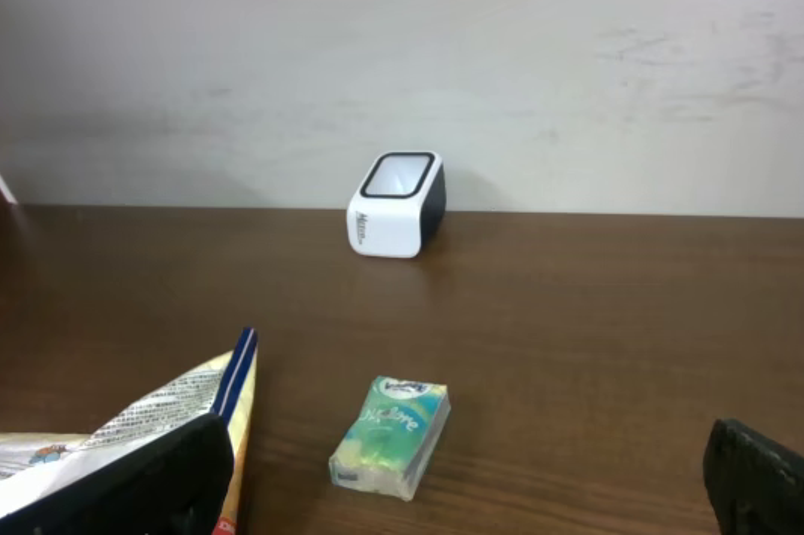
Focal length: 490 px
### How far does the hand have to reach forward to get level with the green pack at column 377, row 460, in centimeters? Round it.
~13cm.

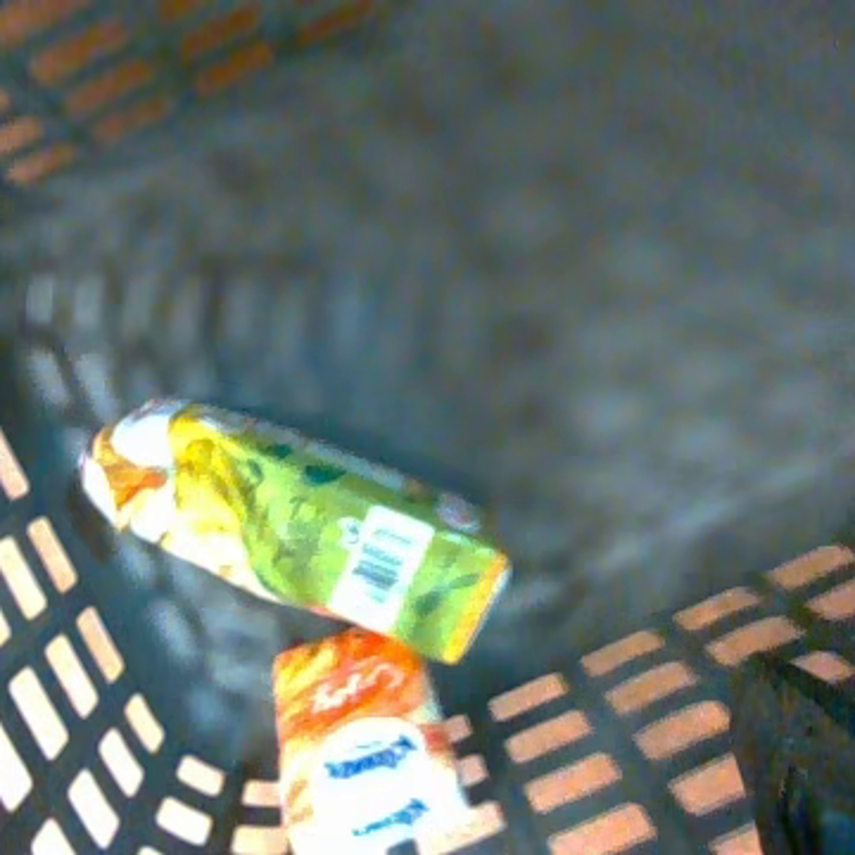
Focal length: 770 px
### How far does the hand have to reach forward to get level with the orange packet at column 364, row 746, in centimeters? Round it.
~10cm.

